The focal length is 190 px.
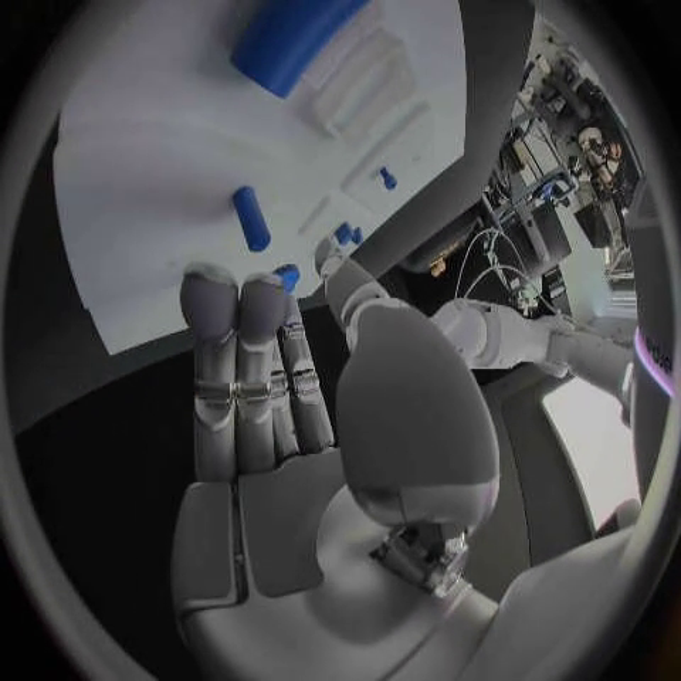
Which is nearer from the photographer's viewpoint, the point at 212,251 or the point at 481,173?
the point at 212,251

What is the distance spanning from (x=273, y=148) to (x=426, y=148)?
180 millimetres

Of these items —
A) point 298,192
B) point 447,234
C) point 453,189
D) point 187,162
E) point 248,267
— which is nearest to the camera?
point 187,162

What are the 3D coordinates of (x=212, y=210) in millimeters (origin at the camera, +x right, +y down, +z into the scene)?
(-90, -76, 111)

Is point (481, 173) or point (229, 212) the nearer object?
point (229, 212)

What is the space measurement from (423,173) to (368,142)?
0.436 ft

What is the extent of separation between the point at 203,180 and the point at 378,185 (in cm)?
18.6

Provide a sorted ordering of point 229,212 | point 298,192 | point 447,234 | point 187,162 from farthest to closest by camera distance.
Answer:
point 447,234 > point 298,192 > point 229,212 > point 187,162

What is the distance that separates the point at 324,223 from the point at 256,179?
0.115m

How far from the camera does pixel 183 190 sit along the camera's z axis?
83 mm

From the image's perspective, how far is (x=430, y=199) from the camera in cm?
32.3

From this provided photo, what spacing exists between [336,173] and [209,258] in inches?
5.36

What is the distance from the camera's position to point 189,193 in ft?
0.288

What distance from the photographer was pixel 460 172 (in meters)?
0.264

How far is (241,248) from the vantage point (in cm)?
16.8

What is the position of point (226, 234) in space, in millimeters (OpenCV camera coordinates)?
(-93, -72, 139)

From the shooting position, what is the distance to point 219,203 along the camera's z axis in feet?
0.362

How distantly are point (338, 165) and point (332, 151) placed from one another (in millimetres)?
19

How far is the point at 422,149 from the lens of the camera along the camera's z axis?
16.6 cm

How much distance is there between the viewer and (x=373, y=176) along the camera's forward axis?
177 millimetres

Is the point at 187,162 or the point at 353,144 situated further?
the point at 353,144

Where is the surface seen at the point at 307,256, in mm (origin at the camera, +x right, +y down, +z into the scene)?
(-41, -100, 273)

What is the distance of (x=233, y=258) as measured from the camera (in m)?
0.174
